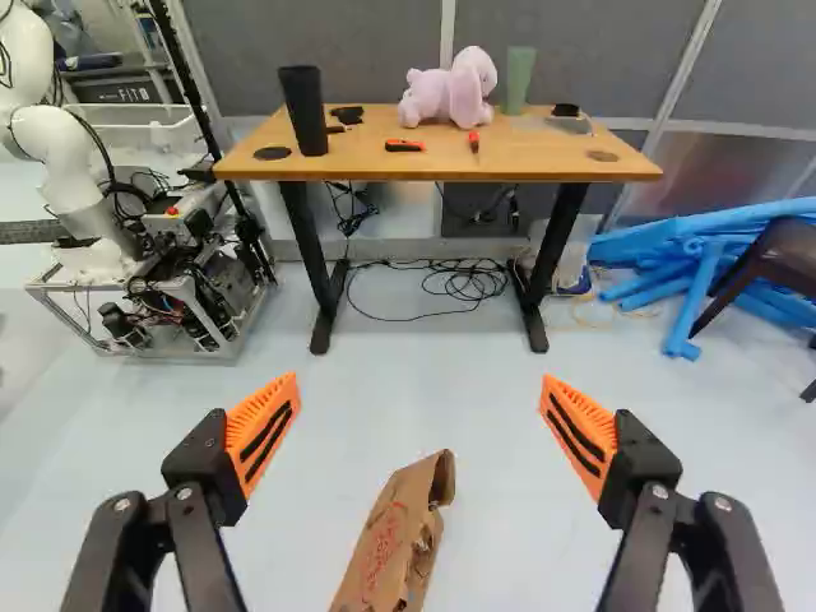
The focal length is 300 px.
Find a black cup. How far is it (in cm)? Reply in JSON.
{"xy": [298, 79], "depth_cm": 57.4}
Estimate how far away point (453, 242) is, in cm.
149.4
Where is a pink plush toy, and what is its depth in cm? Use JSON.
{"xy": [440, 94], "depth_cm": 85.2}
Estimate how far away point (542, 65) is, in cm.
100.3
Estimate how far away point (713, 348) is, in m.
1.189
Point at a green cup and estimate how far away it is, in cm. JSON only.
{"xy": [519, 56], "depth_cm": 89.7}
